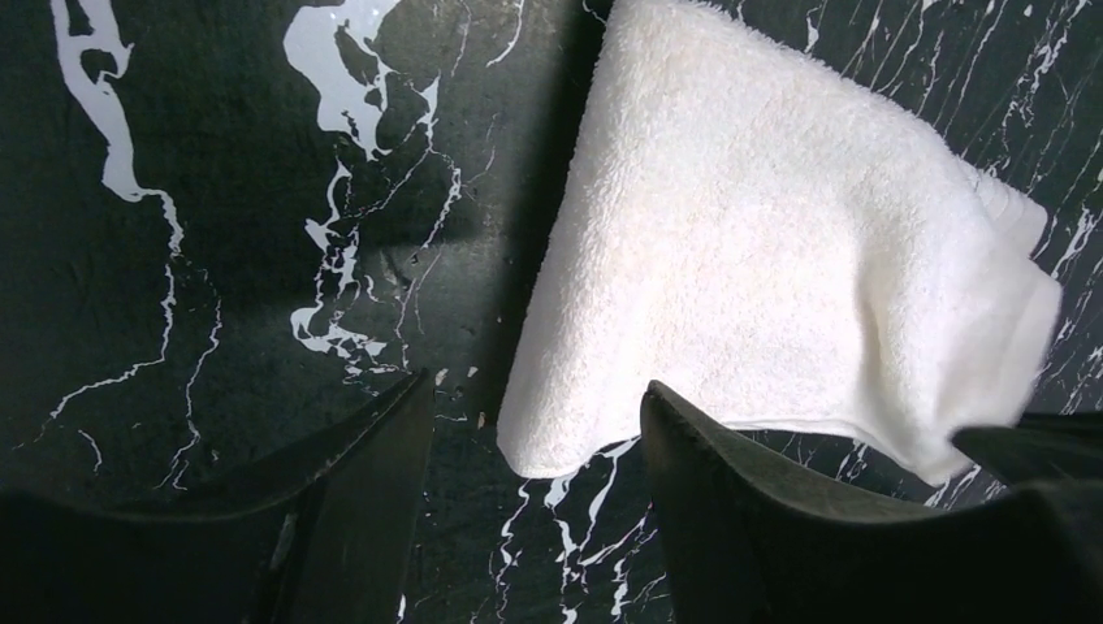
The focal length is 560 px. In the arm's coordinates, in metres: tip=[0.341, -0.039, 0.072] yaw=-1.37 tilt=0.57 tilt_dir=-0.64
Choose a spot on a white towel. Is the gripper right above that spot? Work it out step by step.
White towel: at (787, 269)
Spot straight below the gripper: (467, 300)
Error right in the image ≈ 0.138 m
Error up in the image ≈ -0.010 m (measured in the arm's xy plane; from this camera angle, the point appears above the landing spot)
Image right, in the arm's axes = (cos(yaw), sin(yaw)) = (cos(-1.37), sin(-1.37)) = (0.199, -0.980)
Image up, in the arm's axes = (-sin(yaw), cos(yaw)) = (0.980, 0.199)
Move = error right × image right + error up × image up = 0.138 × (0.199, -0.980) + (-0.010) × (0.980, 0.199) = (0.018, -0.137) m
New position = tip + move = (0.341, -0.039) + (0.018, -0.137) = (0.359, -0.176) m
Length of the move = √(0.018² + (-0.137)²) = 0.138 m
Lined up (within 0.02 m)? 0.138 ≥ 0.02, so no
